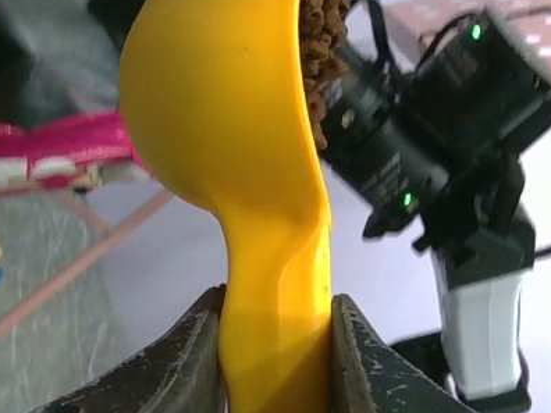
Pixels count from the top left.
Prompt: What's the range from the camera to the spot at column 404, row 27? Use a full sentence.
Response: The depth of the spot at column 404, row 27 is 61.0 centimeters.

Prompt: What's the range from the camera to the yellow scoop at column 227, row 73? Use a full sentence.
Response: The depth of the yellow scoop at column 227, row 73 is 11.6 centimeters.

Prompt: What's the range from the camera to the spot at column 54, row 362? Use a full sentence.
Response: The depth of the spot at column 54, row 362 is 67.6 centimeters.

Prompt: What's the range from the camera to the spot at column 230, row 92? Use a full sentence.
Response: The depth of the spot at column 230, row 92 is 11.6 centimeters.

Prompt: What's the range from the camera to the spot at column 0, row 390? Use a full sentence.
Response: The depth of the spot at column 0, row 390 is 56.5 centimeters.

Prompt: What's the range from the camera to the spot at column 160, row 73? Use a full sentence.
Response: The depth of the spot at column 160, row 73 is 12.0 centimeters.

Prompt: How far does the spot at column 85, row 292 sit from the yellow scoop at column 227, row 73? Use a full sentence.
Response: The distance from the yellow scoop at column 227, row 73 to the spot at column 85, row 292 is 73.5 centimeters.

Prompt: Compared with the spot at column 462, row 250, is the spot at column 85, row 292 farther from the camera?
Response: Yes

